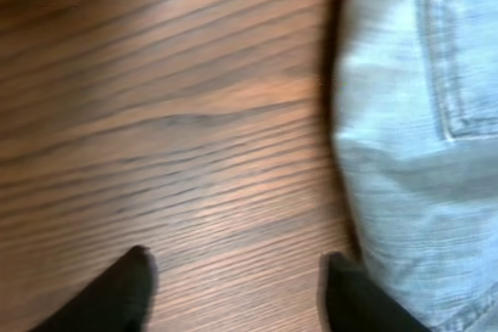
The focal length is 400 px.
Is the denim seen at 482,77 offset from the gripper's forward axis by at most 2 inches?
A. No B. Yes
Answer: A
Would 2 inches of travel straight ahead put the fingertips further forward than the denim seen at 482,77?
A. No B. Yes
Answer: A
